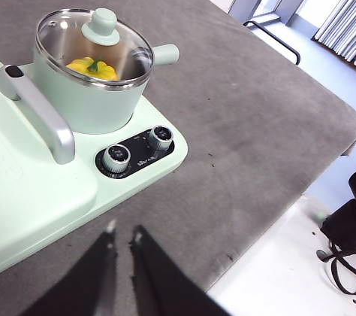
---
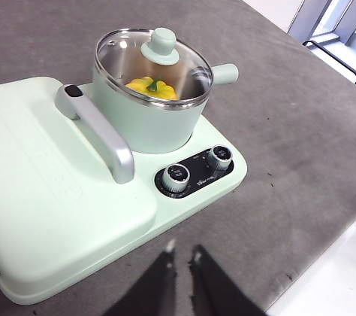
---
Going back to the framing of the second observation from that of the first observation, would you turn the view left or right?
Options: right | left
left
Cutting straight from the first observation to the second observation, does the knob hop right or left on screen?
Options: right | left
right
